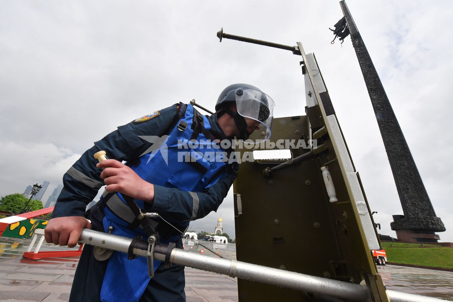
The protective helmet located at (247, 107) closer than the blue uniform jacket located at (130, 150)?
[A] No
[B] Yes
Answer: A
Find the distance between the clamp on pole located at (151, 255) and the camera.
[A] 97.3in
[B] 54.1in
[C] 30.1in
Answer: C
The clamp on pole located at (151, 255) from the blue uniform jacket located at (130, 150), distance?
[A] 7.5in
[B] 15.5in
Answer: B
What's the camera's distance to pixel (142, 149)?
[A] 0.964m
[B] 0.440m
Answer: A
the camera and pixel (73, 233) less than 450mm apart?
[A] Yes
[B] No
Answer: B
